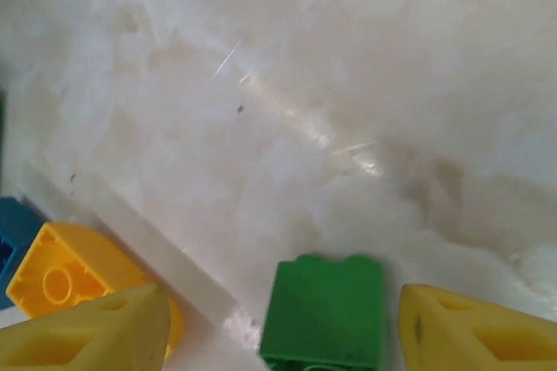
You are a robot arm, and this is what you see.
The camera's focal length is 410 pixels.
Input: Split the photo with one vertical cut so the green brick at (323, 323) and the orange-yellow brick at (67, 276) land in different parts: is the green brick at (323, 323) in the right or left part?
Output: right
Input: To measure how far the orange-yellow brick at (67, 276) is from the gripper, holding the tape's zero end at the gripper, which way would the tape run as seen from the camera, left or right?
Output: left
